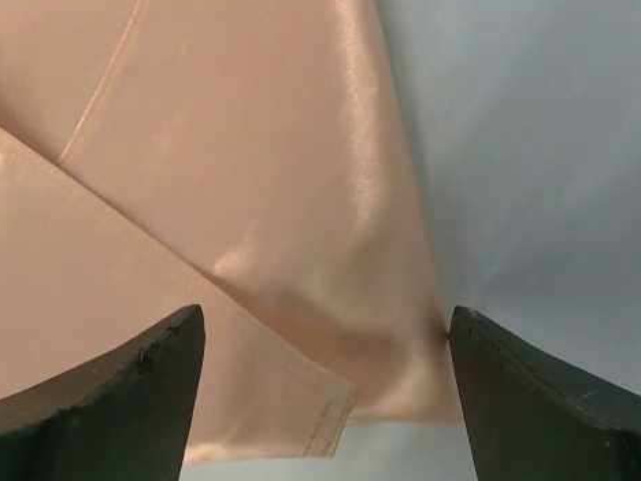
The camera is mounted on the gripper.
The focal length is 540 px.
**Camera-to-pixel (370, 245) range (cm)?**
16.3

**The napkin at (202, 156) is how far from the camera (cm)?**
19.2

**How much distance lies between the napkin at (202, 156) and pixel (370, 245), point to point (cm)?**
7.1

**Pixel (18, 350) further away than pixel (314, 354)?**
Yes.

